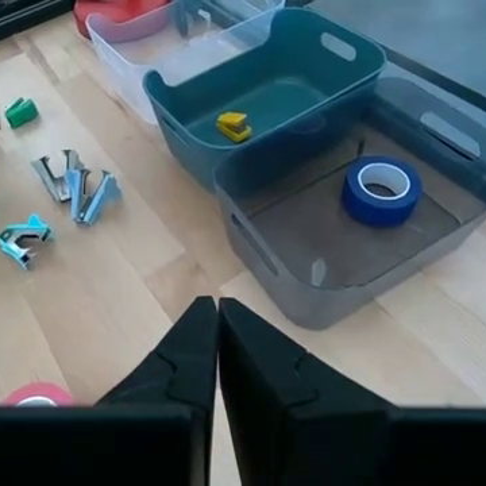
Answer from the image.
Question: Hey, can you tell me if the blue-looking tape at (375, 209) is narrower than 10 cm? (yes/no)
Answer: yes

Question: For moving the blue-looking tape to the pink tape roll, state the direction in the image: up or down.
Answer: down

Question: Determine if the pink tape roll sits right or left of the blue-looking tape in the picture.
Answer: left

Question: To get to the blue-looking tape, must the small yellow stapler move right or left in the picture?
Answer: right

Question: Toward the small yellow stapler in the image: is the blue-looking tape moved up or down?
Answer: up

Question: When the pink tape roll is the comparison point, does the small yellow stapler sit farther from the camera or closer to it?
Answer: farther

